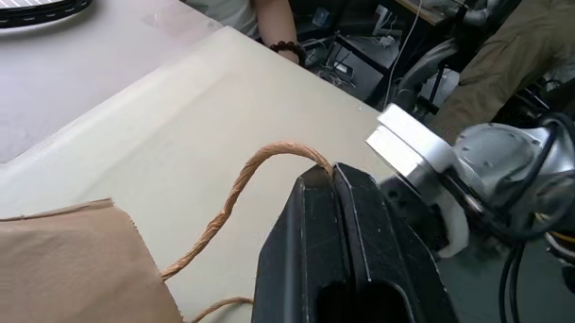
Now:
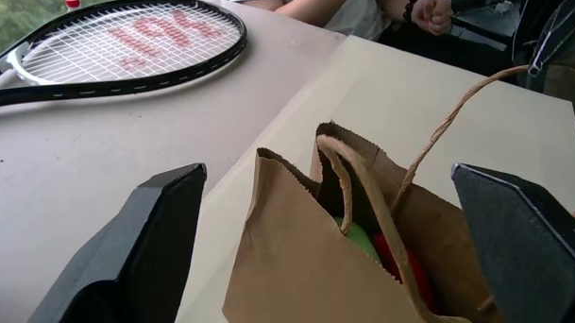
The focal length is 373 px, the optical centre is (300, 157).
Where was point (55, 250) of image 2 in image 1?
out of view
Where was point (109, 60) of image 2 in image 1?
out of view
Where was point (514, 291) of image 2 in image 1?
on the gripper
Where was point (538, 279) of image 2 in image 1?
on the gripper
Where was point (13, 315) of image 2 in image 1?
out of view
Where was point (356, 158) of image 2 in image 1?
moved
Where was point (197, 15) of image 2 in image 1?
out of view
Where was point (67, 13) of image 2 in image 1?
out of view
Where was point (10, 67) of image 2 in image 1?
out of view
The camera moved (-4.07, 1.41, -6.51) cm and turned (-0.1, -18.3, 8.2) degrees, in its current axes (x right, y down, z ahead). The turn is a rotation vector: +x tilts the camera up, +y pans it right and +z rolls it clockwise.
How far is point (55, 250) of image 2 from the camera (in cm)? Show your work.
In image 1: out of view, so can't triangulate
Depth by eye ~ 28.5 cm
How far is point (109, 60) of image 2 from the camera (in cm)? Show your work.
In image 1: out of view, so can't triangulate
Depth by eye ~ 45.3 cm
